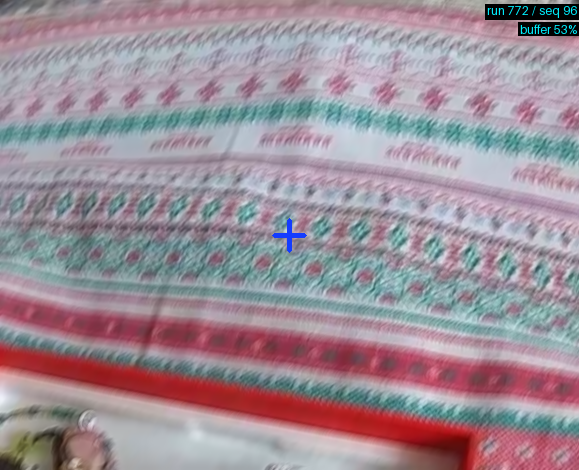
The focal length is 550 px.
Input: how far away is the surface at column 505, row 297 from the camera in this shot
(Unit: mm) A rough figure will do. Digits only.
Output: 237
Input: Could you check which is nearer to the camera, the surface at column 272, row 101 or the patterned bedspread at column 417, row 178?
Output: patterned bedspread at column 417, row 178
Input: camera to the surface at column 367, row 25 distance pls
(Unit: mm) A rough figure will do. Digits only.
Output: 380
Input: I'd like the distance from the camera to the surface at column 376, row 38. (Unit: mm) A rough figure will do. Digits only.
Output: 371
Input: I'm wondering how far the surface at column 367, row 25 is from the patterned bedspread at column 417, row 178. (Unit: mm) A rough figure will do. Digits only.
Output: 148
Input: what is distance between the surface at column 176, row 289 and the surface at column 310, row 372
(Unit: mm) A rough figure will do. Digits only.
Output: 77
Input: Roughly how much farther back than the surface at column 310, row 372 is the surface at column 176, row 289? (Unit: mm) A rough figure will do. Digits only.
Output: 36
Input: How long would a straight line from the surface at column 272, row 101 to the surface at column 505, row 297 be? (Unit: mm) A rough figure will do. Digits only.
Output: 191
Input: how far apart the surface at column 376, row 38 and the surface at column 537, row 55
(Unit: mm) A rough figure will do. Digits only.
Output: 113
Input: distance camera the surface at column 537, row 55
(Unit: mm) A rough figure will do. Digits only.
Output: 349
